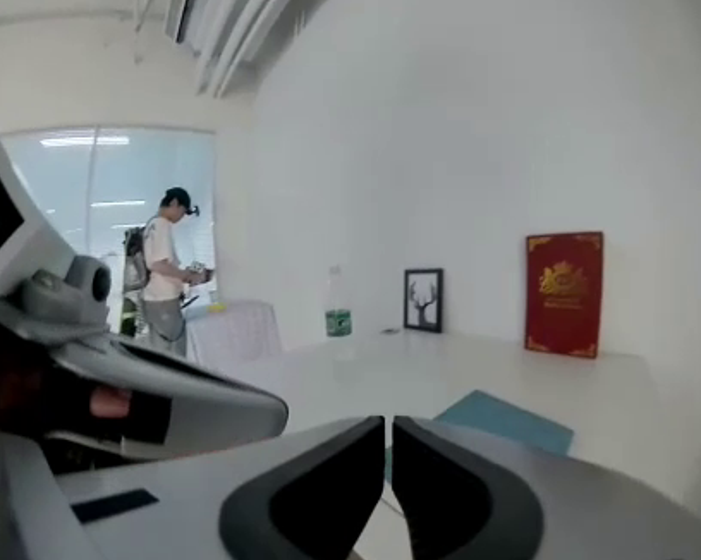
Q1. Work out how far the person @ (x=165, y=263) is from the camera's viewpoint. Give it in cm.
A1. 152.3

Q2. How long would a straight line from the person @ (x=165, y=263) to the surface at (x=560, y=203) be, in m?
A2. 1.958

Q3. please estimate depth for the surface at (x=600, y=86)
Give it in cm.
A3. 33.8

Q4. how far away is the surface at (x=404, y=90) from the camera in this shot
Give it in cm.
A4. 80.0

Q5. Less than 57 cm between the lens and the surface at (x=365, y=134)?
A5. no

